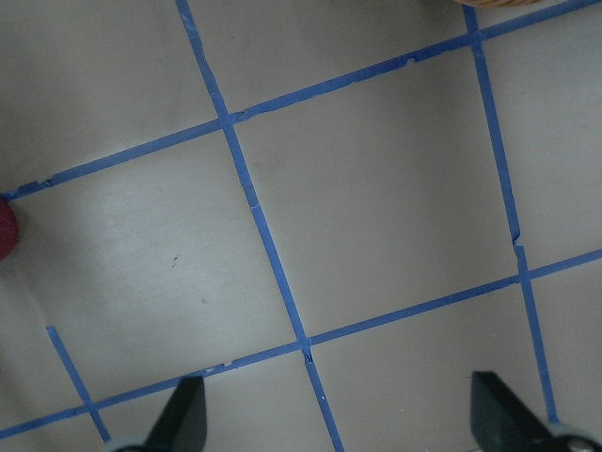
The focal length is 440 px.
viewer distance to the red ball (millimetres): 411
